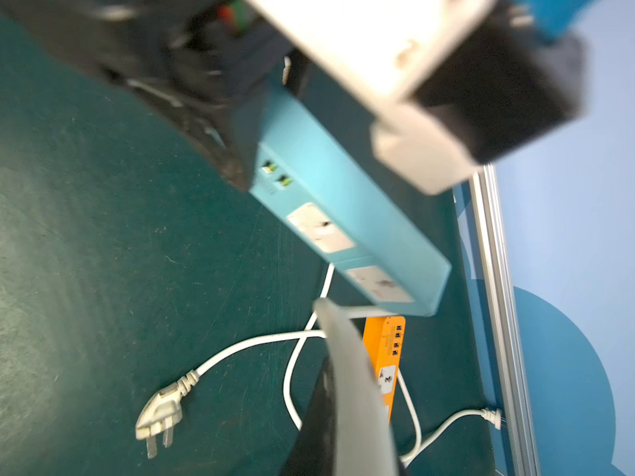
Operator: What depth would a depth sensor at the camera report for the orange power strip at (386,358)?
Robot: 0.359 meters
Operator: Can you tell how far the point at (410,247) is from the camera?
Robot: 0.142 meters
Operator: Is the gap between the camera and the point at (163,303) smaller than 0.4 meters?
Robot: yes
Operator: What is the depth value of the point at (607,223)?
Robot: 0.324 meters
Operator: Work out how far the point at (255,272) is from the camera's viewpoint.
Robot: 0.318 meters
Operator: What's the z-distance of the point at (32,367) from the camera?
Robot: 0.238 meters
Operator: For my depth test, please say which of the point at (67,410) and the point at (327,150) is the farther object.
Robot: the point at (67,410)
